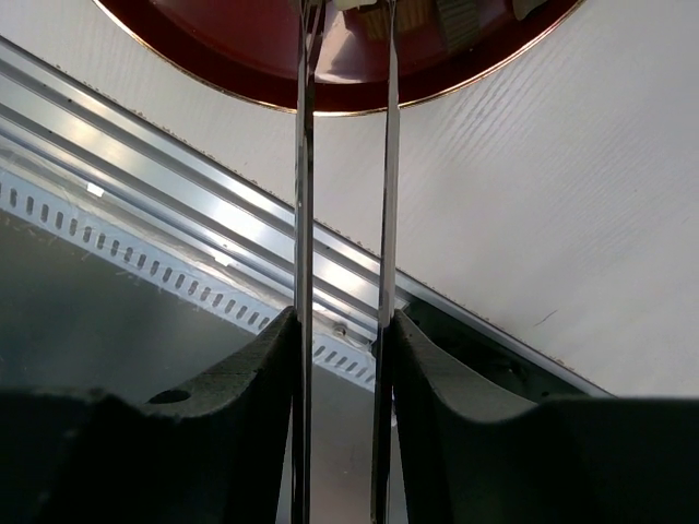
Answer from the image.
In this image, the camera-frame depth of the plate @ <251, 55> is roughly 0.236 m.
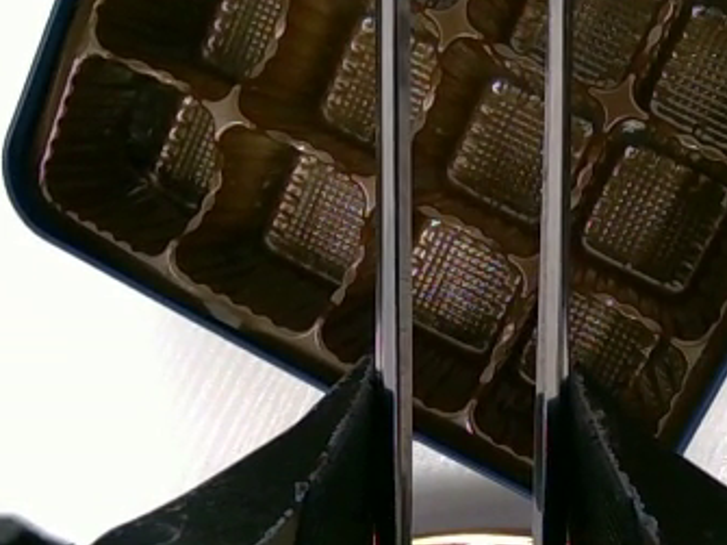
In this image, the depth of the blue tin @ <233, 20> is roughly 0.261 m.
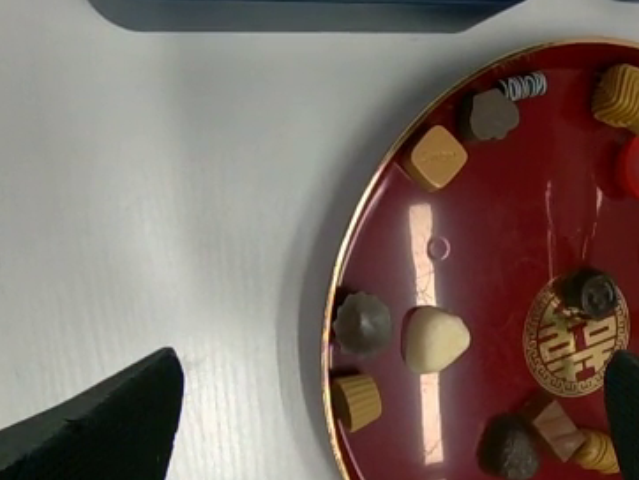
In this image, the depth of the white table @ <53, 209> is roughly 0.292 m.
